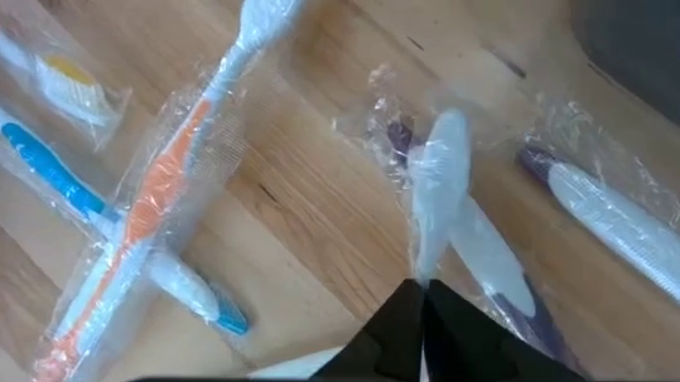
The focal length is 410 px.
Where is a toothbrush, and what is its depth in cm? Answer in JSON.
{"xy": [659, 254], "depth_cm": 11.7}
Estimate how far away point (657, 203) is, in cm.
11.6
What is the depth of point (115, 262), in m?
0.144
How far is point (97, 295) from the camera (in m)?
0.149
